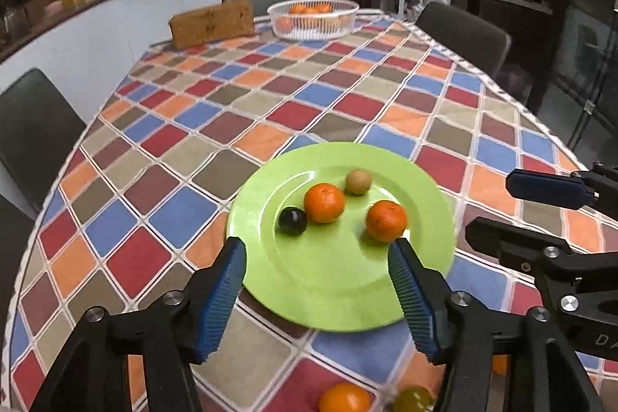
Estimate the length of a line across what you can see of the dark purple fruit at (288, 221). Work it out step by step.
Real span: about 2.7 cm
Opposite edges: (277, 221), (306, 221)
Span in the image = 306 - 277 = 29 px
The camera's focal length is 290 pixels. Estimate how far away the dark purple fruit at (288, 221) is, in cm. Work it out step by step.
Distance from the camera = focal length * real span / span in the image = 290 * 2.7 / 29 = 27.0 cm
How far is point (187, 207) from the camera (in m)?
0.304
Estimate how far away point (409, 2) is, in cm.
177.8
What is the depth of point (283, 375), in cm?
17.8
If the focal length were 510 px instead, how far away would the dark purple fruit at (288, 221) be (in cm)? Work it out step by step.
Distance from the camera = focal length * real span / span in the image = 510 * 2.7 / 29 = 47.5 cm
